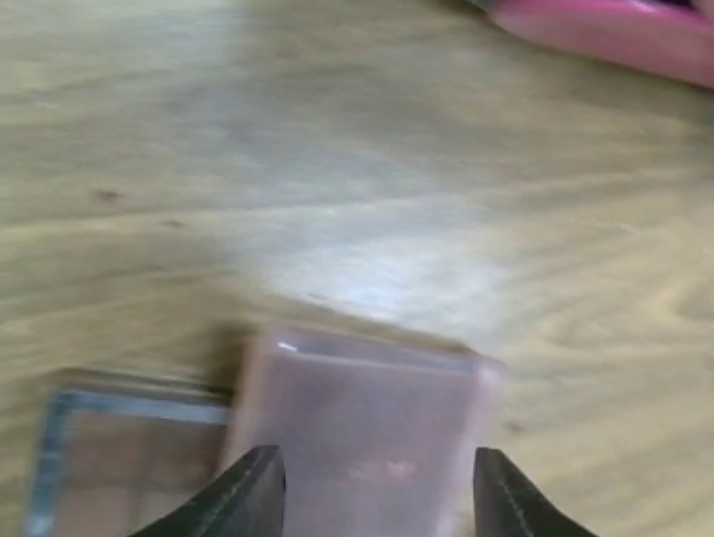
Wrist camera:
- proximity winner point (331,486) vs point (604,205): point (331,486)
- camera range to point (151,152): 17cm
- point (427,121) to point (331,486) straight line: 9cm
- depth to point (427,121): 19cm
- lens-to-point (115,264) distance: 17cm
- viewer distance to point (292,350): 17cm
- direct distance point (643,80)–point (115,264): 14cm
